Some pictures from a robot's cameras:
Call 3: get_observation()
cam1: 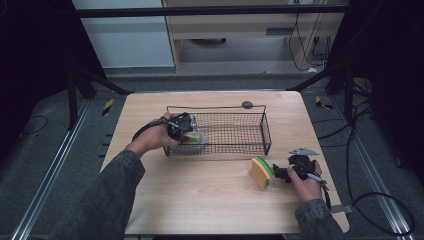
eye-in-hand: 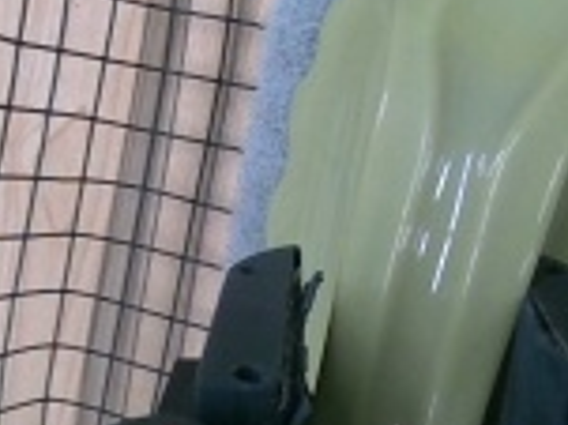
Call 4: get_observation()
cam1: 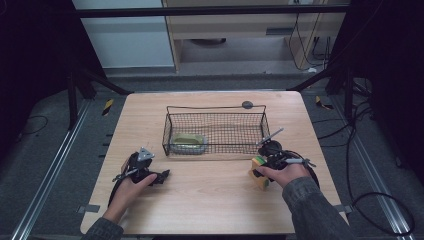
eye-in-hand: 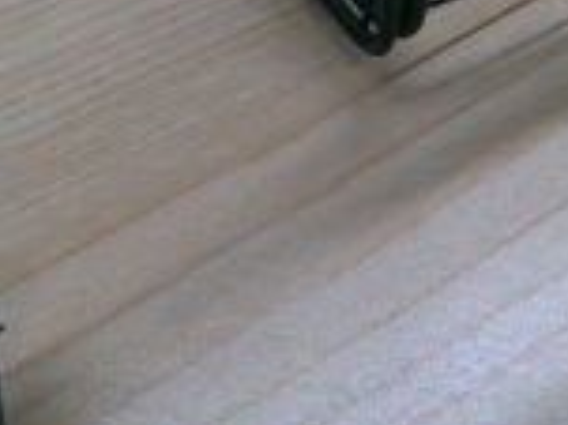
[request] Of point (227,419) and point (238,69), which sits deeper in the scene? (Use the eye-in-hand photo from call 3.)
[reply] point (238,69)
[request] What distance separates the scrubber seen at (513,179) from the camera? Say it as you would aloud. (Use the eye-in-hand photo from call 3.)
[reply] eight centimetres
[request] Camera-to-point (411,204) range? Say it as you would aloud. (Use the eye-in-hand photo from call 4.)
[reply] eleven centimetres
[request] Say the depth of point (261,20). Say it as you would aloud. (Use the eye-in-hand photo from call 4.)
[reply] thirteen centimetres
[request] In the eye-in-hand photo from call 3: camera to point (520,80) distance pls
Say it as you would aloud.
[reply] nine centimetres
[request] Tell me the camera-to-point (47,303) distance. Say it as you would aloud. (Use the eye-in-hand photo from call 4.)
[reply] eleven centimetres
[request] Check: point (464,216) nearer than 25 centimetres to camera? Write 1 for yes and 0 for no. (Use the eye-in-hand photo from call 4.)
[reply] 1
